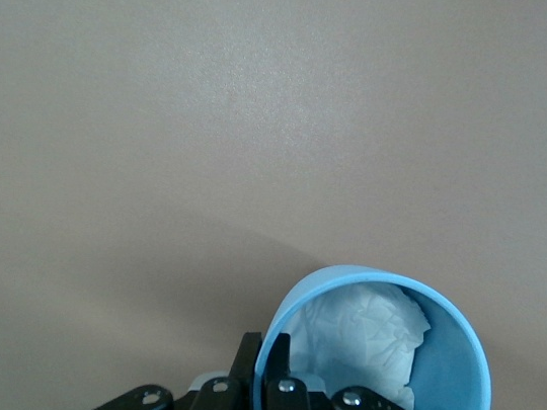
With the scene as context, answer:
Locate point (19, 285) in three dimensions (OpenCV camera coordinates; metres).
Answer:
(-0.154, 0.049, 0.243)

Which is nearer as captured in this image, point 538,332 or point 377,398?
point 377,398

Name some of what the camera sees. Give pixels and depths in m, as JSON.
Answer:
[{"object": "cup", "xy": [448, 365], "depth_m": 0.158}]

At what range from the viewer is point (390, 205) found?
0.235 m

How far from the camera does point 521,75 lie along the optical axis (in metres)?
0.229

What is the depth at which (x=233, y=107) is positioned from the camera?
0.234 metres

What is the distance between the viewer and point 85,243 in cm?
24.0

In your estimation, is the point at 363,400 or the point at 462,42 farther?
the point at 462,42

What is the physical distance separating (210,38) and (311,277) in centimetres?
15.0

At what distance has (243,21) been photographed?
23.1 centimetres

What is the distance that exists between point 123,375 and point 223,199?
0.412 ft

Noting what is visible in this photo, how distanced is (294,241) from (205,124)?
3.46 inches

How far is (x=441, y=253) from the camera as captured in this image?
0.235 m

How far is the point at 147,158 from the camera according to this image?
0.777 feet

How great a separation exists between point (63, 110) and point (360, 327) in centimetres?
20.7

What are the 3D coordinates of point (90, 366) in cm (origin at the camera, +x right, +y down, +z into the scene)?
(-11.3, 10.0, 24.4)

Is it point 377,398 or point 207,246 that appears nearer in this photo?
point 377,398

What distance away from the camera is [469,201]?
0.765 ft
